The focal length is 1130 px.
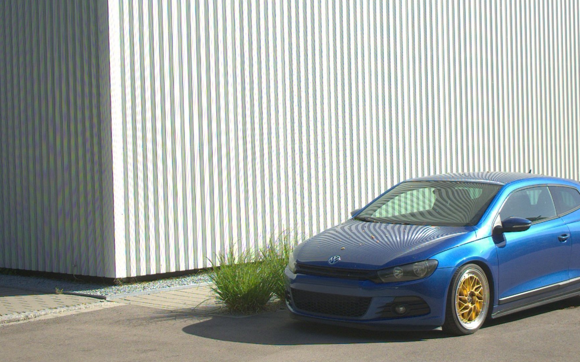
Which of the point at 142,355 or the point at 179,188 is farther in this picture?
the point at 179,188

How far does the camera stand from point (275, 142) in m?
14.8

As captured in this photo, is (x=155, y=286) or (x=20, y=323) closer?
(x=20, y=323)

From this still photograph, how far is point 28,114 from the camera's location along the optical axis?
563 inches

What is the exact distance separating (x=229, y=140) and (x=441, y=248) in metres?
5.09

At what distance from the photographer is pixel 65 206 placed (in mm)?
13795

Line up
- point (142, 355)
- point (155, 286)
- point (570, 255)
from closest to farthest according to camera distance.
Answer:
1. point (142, 355)
2. point (570, 255)
3. point (155, 286)

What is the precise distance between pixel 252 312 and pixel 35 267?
4.19 metres

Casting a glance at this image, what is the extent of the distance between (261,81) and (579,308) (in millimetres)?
5225

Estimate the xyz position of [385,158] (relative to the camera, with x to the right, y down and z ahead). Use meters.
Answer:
(1.38, -0.33, 16.39)

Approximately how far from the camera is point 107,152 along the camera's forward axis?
43.1 ft

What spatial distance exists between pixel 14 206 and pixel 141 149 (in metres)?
2.34

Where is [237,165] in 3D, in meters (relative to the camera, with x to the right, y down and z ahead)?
(-0.66, -0.20, 14.32)

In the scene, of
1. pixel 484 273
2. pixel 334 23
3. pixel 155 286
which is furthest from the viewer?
pixel 334 23

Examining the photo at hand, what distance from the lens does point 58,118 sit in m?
13.8

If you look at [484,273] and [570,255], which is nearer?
[484,273]

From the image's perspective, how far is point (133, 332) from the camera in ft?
34.0

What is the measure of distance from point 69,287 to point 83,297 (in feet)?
2.35

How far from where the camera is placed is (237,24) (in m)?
14.3

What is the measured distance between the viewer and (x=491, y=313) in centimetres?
995

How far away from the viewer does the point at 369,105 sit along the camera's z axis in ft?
53.0

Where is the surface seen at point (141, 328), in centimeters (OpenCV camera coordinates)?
(-139, 136, 1059)

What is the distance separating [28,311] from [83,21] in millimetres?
3659
